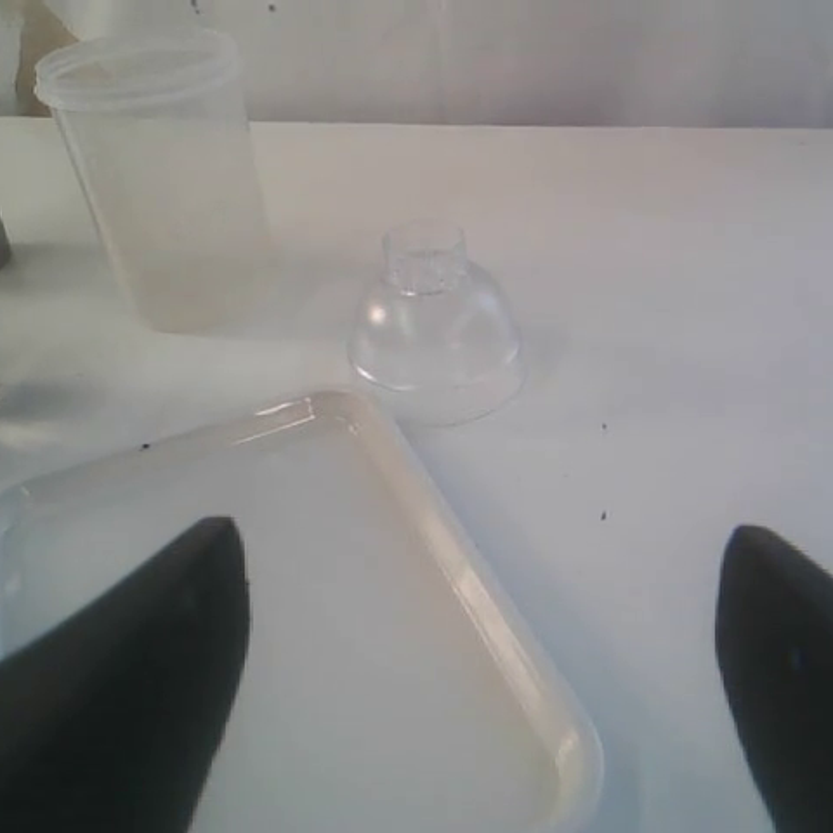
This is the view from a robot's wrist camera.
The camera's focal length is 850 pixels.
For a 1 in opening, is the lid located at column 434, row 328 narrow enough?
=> Nope.
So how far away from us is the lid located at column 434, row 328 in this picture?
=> 15.7 in.
